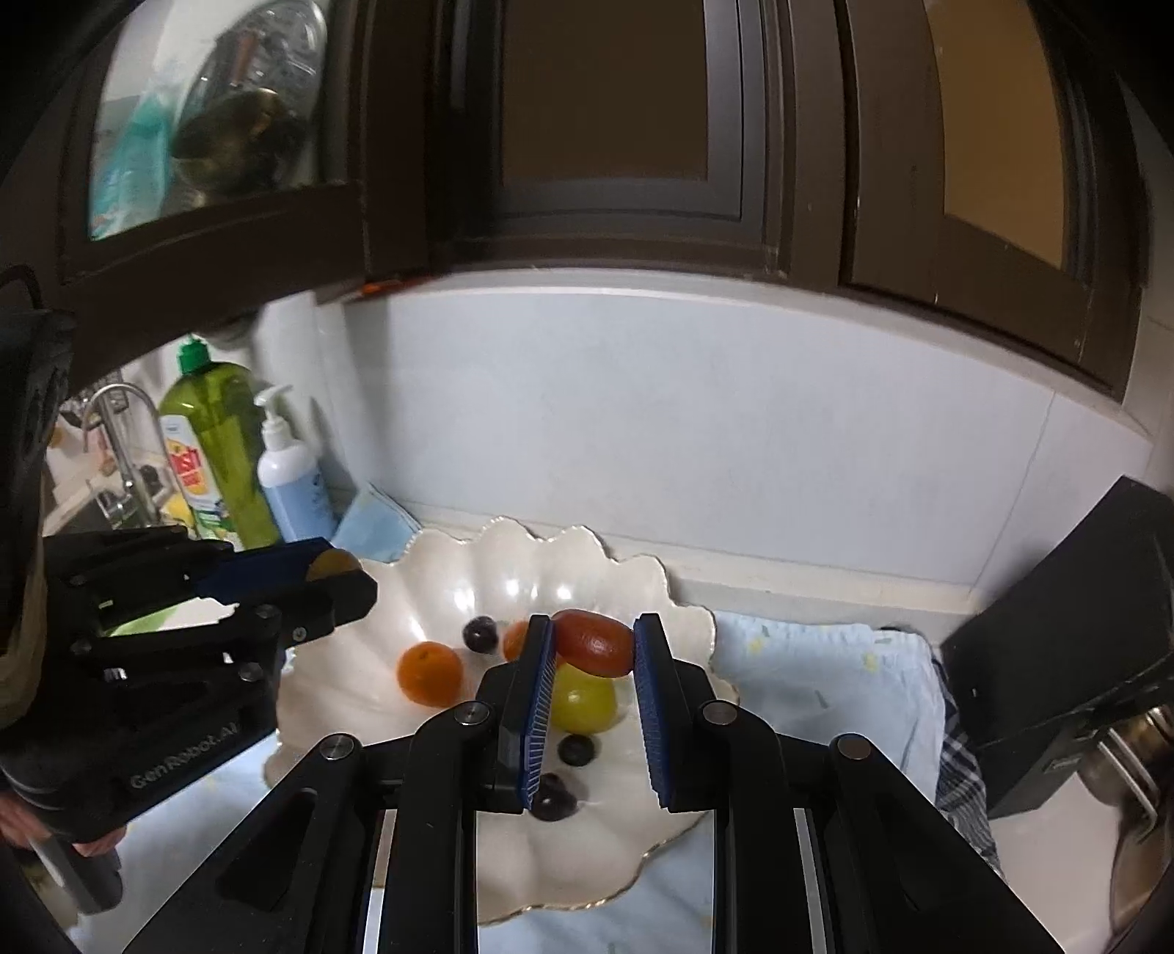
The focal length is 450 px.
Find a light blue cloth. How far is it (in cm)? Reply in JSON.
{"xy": [822, 676], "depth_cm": 28.5}
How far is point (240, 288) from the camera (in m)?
0.18
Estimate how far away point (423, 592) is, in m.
0.33
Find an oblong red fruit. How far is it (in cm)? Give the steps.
Location: (595, 643)
Endpoints: (584, 671), (600, 615)
Apparent size = √((600 − 584)² + (671 − 615)²) = 58 px
Physical size ≈ 1.6 cm
Distance from the camera = focal length × physical size ÷ apparent size = 450 × 1.6 ÷ 58 = 12.4 cm
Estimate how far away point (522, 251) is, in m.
0.36
